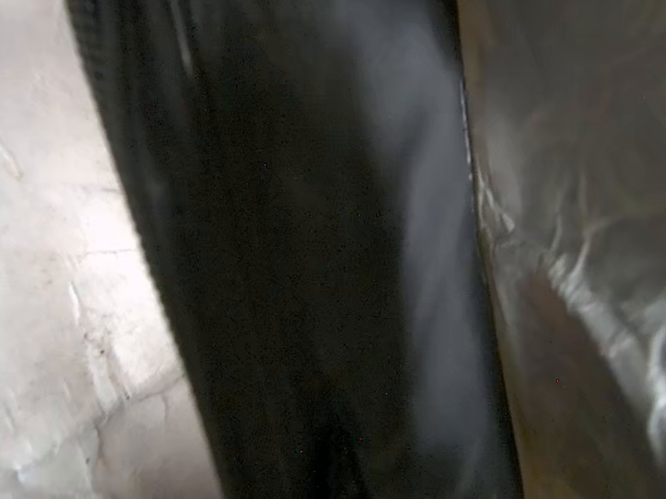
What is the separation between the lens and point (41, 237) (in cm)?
13.5

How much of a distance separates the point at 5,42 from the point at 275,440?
0.420ft

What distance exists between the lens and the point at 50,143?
0.137 m

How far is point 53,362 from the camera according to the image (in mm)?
137

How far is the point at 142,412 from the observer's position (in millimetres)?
153

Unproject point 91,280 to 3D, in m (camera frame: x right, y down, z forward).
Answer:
(-0.073, 0.008, 0.144)

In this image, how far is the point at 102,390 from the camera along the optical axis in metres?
0.146

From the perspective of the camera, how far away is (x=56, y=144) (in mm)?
138

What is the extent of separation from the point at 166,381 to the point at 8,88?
0.096 m

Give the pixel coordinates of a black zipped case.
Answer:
(292, 216)

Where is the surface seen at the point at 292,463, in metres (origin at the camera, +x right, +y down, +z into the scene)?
(-0.008, 0.035, 0.089)

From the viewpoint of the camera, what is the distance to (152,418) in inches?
6.08

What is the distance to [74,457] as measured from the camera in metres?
0.141
